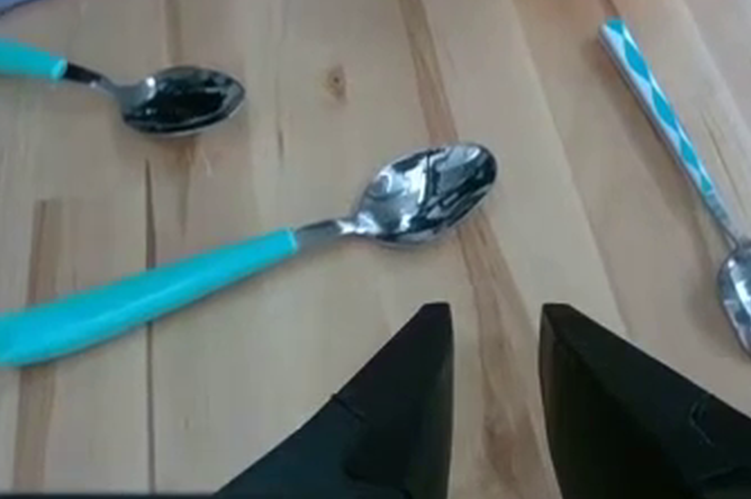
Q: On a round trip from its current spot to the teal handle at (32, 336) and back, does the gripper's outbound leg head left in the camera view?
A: Yes.
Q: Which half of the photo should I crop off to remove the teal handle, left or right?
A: Left.
